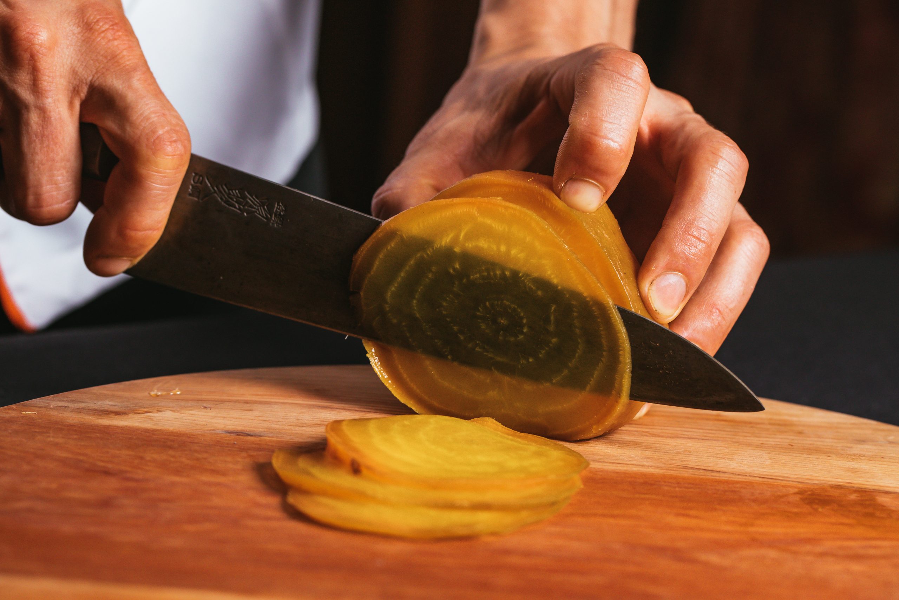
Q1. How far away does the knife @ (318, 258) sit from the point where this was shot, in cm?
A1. I'd say 35.8 cm.

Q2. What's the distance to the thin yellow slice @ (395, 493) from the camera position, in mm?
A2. 278 mm or so.

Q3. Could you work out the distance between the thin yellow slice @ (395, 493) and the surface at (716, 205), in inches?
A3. That's roughly 5.9 in.

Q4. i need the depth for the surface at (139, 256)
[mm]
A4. The depth is 348 mm.

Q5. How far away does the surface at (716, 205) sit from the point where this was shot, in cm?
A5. Its depth is about 35.8 cm.

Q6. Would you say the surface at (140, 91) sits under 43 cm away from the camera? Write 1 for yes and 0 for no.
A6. 1

